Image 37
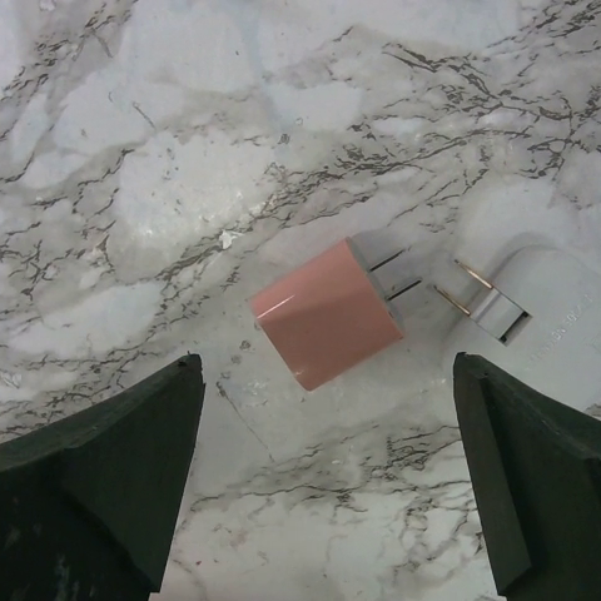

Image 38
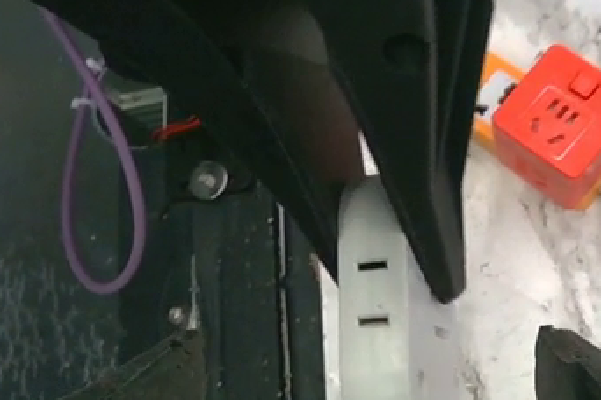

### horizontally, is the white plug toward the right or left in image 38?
right

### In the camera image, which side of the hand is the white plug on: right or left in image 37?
right

